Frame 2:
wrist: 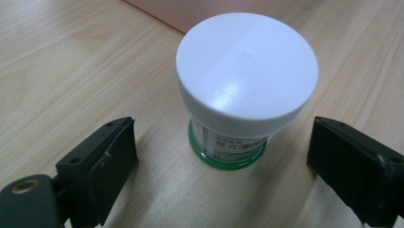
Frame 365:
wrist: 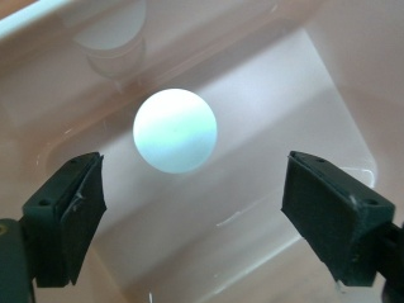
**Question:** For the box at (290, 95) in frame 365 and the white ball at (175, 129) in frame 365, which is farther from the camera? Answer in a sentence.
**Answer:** Of the box at (290, 95) in frame 365 and the white ball at (175, 129) in frame 365, the more remote from the camera is the box.

